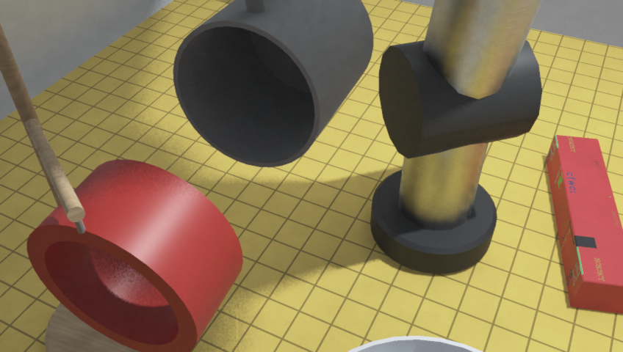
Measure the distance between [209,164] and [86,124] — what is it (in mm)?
172

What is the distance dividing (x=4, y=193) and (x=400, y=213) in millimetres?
408

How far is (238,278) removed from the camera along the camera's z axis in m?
0.540

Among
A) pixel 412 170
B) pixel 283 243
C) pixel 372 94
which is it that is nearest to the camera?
pixel 412 170

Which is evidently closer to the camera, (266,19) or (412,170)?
(266,19)

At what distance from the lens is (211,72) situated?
37.5 cm

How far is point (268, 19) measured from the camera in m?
0.310

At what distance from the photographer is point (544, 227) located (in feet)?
1.909

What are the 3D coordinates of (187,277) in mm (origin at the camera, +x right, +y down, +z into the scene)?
(-56, 46, 273)

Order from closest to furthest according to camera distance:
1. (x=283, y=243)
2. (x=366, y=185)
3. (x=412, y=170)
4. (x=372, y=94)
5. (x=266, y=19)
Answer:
1. (x=266, y=19)
2. (x=412, y=170)
3. (x=283, y=243)
4. (x=366, y=185)
5. (x=372, y=94)

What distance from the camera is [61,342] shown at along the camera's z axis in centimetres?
47.7

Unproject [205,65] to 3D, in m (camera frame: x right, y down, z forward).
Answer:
(-0.065, -0.068, 0.367)

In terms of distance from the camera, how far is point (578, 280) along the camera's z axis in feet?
1.641

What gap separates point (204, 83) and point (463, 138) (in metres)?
0.199

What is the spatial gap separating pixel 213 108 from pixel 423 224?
0.243m

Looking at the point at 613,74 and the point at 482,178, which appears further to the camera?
the point at 613,74

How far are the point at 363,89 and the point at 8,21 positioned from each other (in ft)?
1.480

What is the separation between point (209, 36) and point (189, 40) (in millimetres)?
35

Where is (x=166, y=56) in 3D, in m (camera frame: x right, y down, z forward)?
(-0.198, -0.163, 0.818)

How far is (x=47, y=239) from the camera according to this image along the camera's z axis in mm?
281

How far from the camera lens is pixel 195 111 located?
0.360 metres

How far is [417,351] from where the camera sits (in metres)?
0.421

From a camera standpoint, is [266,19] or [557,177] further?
[557,177]
